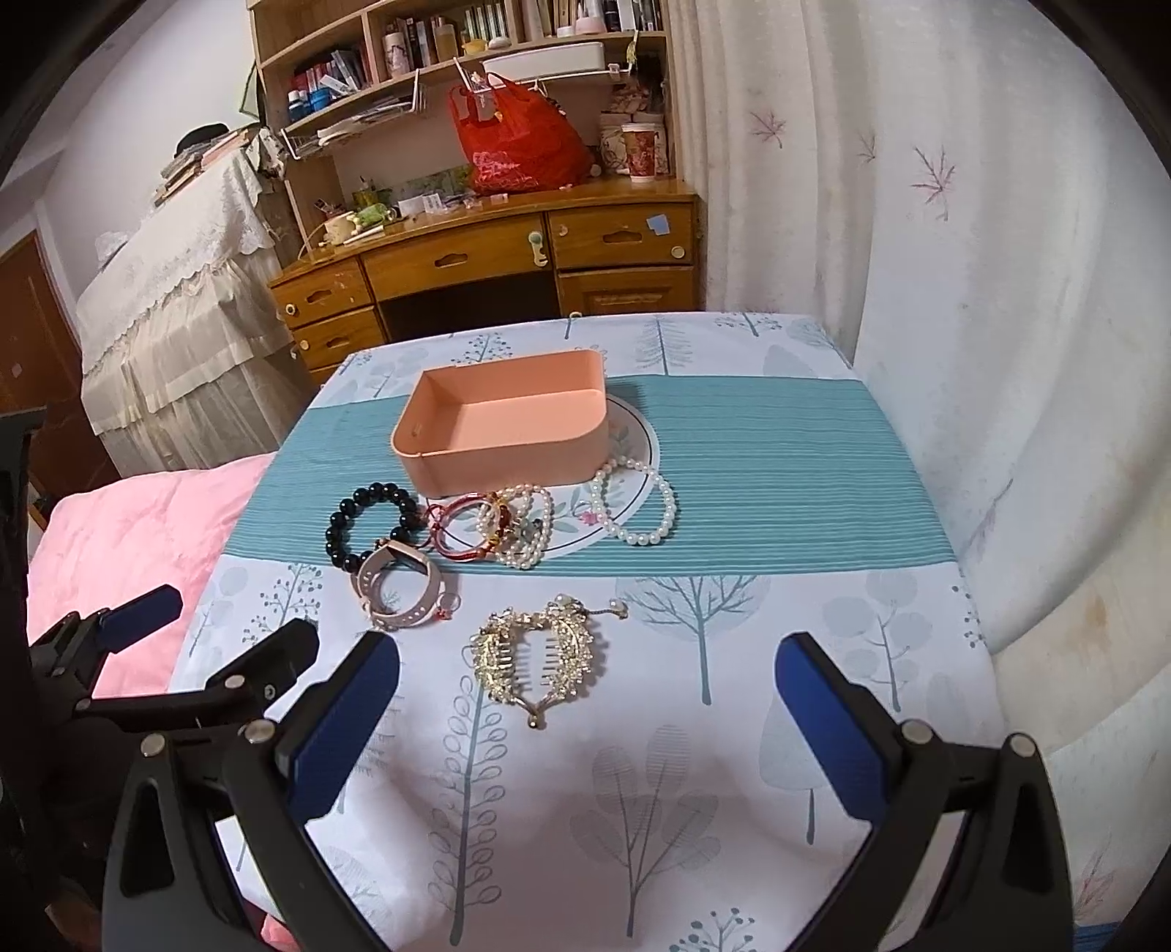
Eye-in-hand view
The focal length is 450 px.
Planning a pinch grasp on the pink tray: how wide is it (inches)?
7.5
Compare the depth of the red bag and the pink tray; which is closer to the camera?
pink tray
